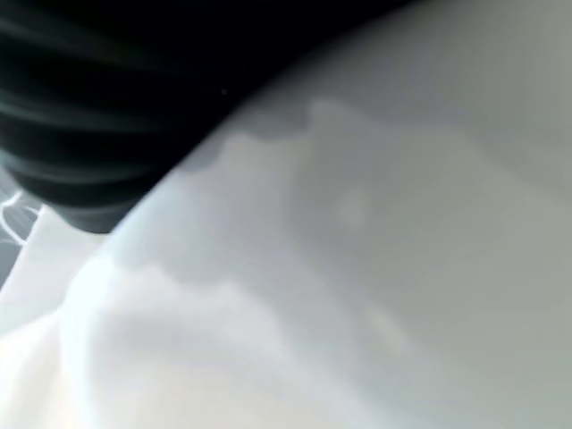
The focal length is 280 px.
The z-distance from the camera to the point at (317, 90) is 13.6cm.
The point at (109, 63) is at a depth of 9.9cm.
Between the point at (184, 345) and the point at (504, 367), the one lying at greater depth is the point at (504, 367).
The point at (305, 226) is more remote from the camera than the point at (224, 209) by 4.6cm.
